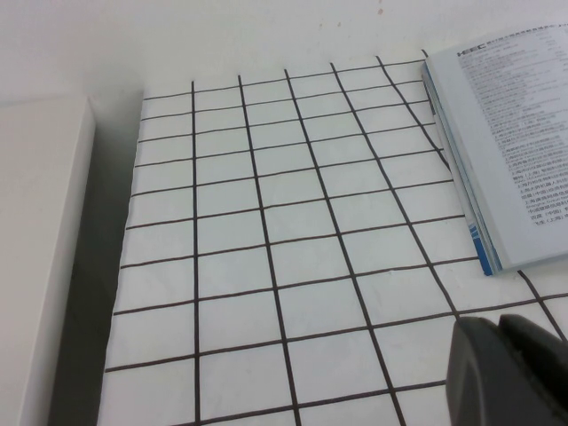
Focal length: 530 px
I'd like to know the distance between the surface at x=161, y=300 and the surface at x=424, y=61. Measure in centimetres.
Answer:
37.4 centimetres or so.
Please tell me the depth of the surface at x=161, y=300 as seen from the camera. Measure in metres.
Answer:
0.357 metres.
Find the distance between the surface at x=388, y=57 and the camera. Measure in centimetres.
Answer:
It's about 61.1 centimetres away.
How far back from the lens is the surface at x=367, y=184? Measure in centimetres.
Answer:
43.6 centimetres or so.
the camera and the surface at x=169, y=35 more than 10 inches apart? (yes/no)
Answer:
Yes.
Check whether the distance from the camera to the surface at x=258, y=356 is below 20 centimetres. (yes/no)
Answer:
No.
